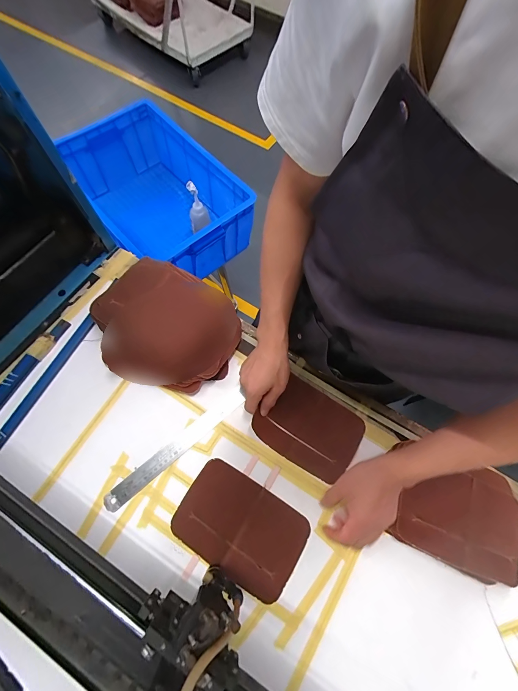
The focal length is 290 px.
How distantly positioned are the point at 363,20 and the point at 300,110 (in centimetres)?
10.5

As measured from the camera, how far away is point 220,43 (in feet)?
6.190

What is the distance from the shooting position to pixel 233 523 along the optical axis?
0.462m

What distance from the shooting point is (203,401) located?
0.529 metres

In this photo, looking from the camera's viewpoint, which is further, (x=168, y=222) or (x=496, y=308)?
(x=168, y=222)

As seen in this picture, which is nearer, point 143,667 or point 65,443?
point 143,667

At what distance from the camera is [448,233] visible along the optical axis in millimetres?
214

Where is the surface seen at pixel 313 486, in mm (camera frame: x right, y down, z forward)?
(90, 234, 486)

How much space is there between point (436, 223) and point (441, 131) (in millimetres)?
58

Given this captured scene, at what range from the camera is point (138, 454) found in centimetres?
49.0

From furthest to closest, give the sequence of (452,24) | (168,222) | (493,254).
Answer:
(168,222), (493,254), (452,24)

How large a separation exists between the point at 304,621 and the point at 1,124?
83.1cm

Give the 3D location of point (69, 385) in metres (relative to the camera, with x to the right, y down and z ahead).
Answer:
(-0.342, 0.072, 0.527)

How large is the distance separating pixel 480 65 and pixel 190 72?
94.02 inches

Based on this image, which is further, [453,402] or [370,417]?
[370,417]

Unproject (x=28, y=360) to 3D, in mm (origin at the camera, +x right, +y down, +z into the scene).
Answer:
(-407, 27, 515)

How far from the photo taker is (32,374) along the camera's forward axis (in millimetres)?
512

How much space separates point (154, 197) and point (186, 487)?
913 mm

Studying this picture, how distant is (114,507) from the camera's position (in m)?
0.461

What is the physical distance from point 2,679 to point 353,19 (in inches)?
21.31

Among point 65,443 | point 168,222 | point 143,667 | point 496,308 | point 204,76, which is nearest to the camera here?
point 496,308

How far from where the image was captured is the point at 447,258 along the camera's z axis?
0.231 meters

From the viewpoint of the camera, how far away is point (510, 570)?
0.438m
